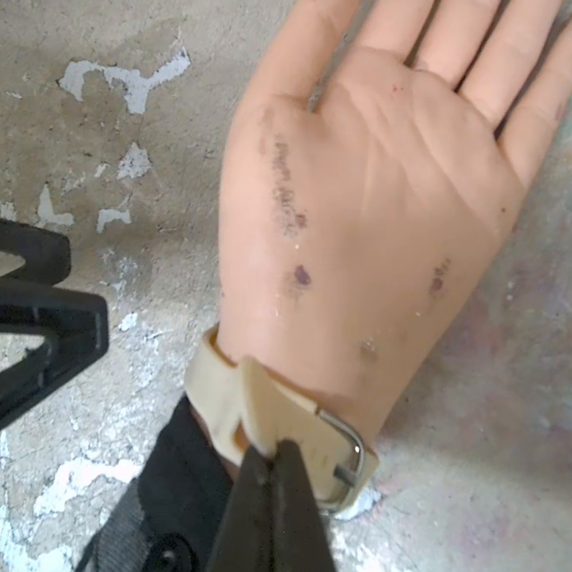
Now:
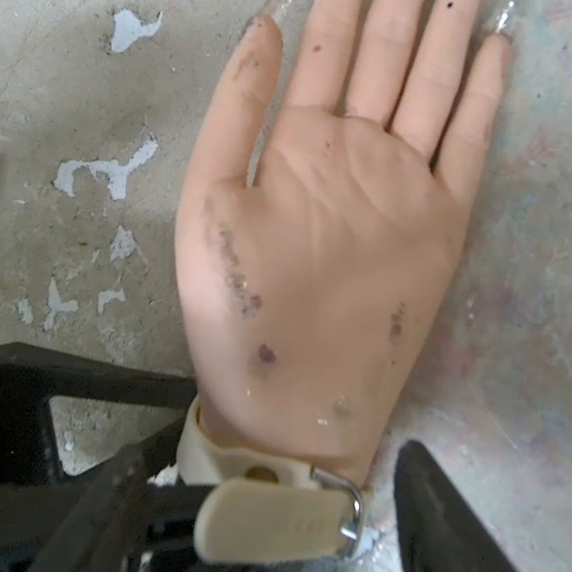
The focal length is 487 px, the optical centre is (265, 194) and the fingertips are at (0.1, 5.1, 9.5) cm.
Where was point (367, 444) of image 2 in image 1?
[386, 396]
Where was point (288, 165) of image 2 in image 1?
[351, 101]
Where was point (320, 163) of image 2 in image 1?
[385, 105]
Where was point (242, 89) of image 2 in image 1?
[320, 11]
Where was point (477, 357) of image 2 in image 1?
[509, 338]
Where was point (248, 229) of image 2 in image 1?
[304, 147]
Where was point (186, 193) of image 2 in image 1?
[245, 102]
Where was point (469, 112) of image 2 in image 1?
[545, 88]
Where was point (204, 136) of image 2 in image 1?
[275, 47]
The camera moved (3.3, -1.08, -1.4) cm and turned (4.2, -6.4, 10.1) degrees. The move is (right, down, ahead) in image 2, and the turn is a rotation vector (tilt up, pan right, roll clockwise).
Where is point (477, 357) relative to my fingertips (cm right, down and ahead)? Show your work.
Same point in image 1: (509, 338)
Lens distortion: small
With the camera's turn undone = (509, 338) rotated by (-4.2, 6.4, -10.1) degrees = (615, 334)
Disparity in x = 615 − 477 = 138 px
Pixels from centre = 615 − 265 = 350 px
Depth = (focal length × move right − pixels from centre × move ahead) / disparity = (487 × 3.3 − 350 × (-1.4)) / 138 = (1607.1 − (-490)) / 138 = 2097.1 / 138 = 15.2 cm
Right of the camera ≈ 6.6 cm
Down from the camera ≈ 4.7 cm
From the fingertips = (right, down, depth) − fingertips = (6.6, 4.7, 15.2) − (0.1, 5.1, 9.5) = (6.5, -0.4, 5.7) cm
Between the fingers? no
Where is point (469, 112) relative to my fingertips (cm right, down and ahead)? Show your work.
Same point in image 1: (545, 88)
Lens distortion: small
With the camera's turn undone = (545, 88) rotated by (-4.2, 6.4, -10.1) degrees = (595, 64)
Disparity in x = 595 − 469 = 126 px
Pixels from centre = 595 − 265 = 330 px
Depth = (focal length × move right − pixels from centre × move ahead) / disparity = (487 × 3.3 − 330 × (-1.4)) / 126 = (1607.1 − (-462)) / 126 = 2069.1 / 126 = 16.4 cm
Right of the camera ≈ 6.9 cm
Down from the camera ≈ -2.6 cm
From the fingertips = (right, down, depth) − fingertips = (6.9, -2.6, 16.4) − (0.1, 5.1, 9.5) = (6.8, -7.7, 6.9) cm
Between the fingers? no
